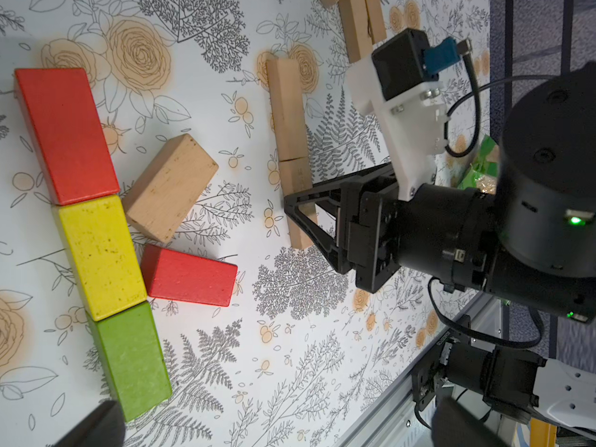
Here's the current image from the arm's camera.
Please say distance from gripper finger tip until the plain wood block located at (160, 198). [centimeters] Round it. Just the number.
13
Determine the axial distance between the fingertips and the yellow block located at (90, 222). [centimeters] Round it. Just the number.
9
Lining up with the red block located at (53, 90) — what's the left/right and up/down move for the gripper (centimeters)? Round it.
left 10, up 8
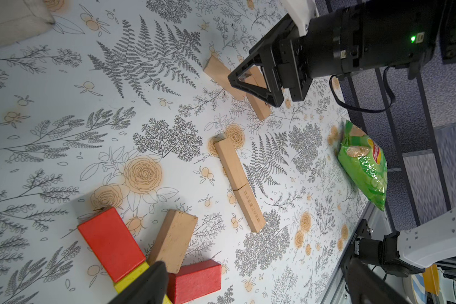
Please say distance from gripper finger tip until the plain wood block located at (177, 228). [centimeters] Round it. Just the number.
14
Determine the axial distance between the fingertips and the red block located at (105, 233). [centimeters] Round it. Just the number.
6
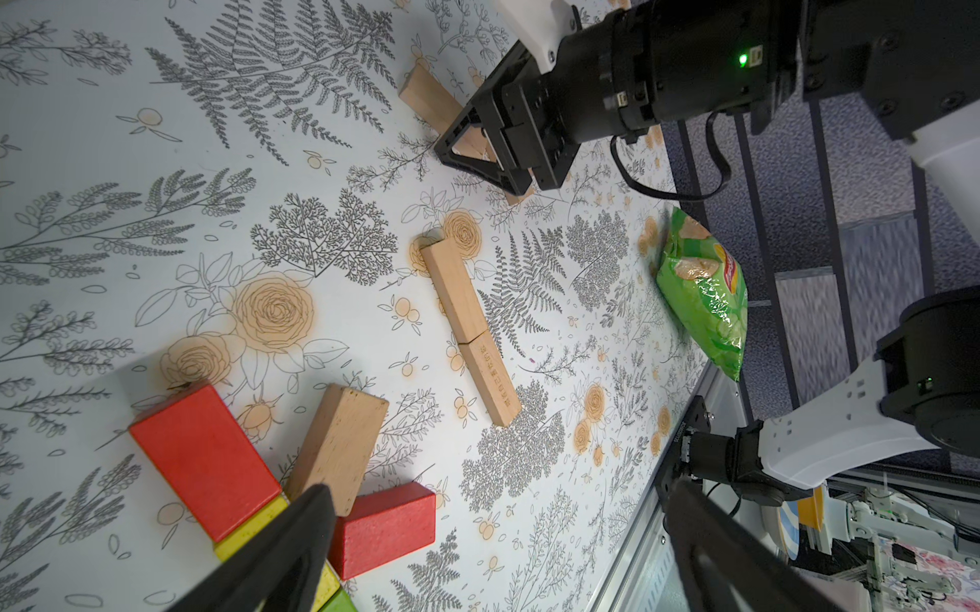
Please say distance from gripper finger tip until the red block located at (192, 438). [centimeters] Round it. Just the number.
14
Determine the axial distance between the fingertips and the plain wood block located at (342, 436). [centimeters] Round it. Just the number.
7
